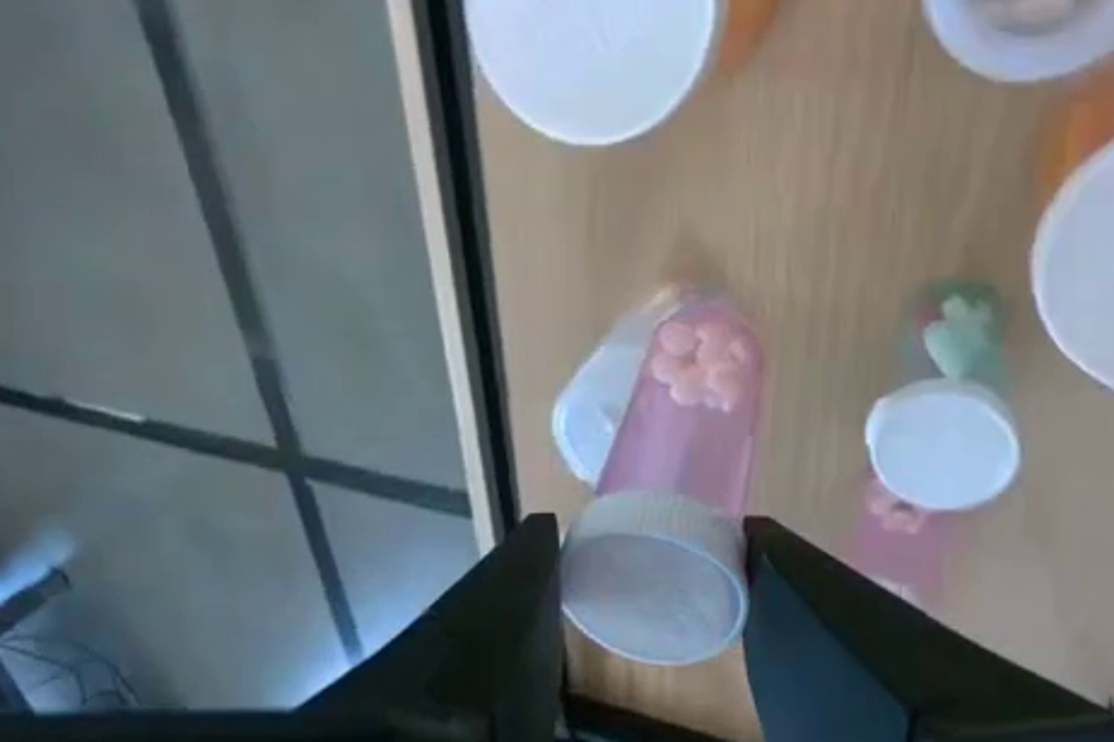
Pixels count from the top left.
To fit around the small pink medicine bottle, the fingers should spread 2 cm.
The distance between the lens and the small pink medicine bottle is 10 cm.
